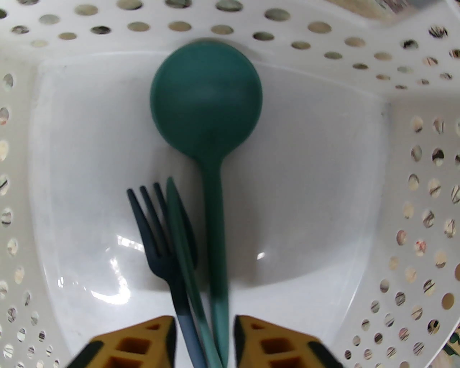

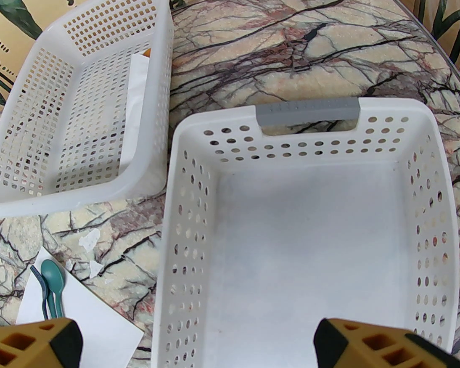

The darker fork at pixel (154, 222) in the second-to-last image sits 9.9 centimeters from the camera.
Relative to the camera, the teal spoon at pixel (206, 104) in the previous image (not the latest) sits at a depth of 8.2 centimeters.
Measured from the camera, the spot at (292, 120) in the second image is 19.6 centimeters away.
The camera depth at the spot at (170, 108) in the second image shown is 33.5 centimeters.
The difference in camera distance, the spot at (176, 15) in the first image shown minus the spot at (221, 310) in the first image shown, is -4.5 centimeters.
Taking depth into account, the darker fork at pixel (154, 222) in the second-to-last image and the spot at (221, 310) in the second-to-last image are 5.4 centimeters apart.
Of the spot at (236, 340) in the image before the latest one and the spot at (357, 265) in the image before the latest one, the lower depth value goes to the spot at (236, 340) in the image before the latest one.
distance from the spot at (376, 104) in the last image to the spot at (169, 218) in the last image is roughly 17.2 centimeters
